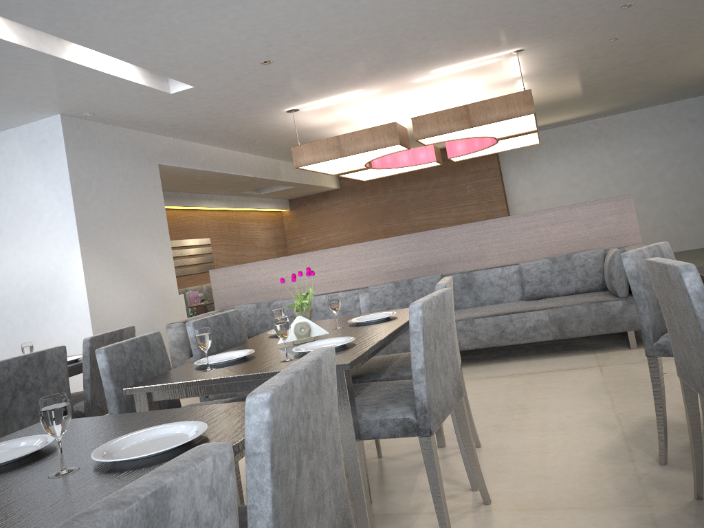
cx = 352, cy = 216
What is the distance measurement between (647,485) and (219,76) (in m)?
4.02

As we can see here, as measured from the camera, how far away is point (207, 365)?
2020 millimetres

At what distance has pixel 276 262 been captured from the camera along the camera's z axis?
5597mm

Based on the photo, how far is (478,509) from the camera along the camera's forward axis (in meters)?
2.07

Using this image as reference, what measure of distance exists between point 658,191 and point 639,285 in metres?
9.17

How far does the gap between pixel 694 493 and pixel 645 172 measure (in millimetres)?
9499

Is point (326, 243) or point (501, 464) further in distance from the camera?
point (326, 243)

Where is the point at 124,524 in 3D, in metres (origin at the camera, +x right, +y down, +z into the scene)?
(-0.19, 0.26, 0.51)

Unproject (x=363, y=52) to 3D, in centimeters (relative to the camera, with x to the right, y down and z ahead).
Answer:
(9, -131, 488)

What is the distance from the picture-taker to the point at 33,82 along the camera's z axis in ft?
14.0

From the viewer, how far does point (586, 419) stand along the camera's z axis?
278 centimetres

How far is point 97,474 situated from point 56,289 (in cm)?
454

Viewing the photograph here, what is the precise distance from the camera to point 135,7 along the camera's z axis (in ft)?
11.2

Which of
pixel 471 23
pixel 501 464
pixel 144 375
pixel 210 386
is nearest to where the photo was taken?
pixel 210 386

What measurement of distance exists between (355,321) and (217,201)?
23.3 ft

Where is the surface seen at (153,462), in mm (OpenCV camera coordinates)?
(-348, 432, 1067)

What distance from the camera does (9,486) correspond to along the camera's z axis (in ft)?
3.53

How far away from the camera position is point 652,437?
95.8 inches

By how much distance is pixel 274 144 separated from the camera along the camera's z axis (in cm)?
791

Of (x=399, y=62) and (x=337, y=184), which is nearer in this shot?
(x=399, y=62)

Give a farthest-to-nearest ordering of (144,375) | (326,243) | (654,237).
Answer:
(326,243) > (654,237) > (144,375)

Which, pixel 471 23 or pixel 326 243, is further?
pixel 326 243

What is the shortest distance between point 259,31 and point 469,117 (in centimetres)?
240
